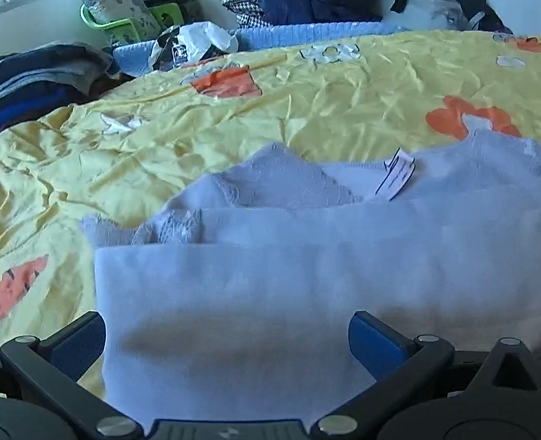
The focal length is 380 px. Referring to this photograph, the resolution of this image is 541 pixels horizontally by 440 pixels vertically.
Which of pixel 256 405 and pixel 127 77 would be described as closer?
pixel 256 405

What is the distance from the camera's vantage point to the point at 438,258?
18.9 centimetres

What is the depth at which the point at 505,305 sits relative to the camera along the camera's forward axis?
154mm

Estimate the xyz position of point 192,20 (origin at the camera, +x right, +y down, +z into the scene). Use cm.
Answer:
(-46.2, -126.9, 211.6)

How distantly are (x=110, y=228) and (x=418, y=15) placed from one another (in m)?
1.586

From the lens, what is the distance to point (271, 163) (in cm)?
27.3

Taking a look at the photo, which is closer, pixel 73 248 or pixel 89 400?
pixel 89 400

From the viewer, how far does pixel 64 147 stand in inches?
15.54

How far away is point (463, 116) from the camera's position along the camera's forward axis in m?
0.314

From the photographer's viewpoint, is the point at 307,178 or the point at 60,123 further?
the point at 60,123

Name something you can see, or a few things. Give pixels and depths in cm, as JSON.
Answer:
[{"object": "pale lavender garment", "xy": [283, 273], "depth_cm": 19.1}, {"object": "yellow bedspread", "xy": [31, 202], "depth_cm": 30.5}, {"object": "white tag", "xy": [399, 174], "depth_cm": 24.6}]

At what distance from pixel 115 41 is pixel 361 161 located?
1884mm

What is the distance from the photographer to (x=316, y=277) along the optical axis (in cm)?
18.8

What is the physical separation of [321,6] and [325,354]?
1.406 meters

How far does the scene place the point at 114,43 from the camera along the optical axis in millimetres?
1713

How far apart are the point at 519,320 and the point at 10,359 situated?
7.70 inches

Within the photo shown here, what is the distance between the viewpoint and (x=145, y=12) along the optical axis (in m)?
1.806

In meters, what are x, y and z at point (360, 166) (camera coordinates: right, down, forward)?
(0.066, -0.039, 0.268)
